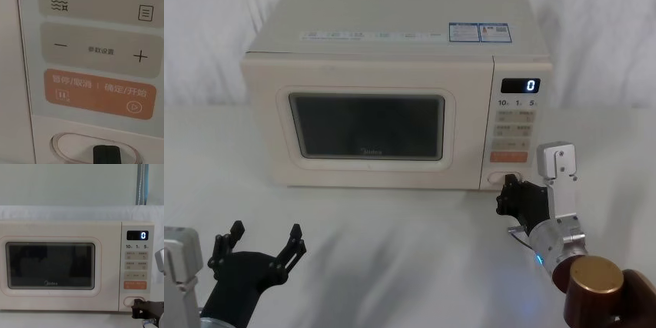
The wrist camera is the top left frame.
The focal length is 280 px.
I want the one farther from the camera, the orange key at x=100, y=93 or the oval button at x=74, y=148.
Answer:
The oval button.
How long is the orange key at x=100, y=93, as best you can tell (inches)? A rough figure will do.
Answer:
Approx. 2 in.
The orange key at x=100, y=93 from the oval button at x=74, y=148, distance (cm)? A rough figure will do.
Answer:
Approx. 5 cm.
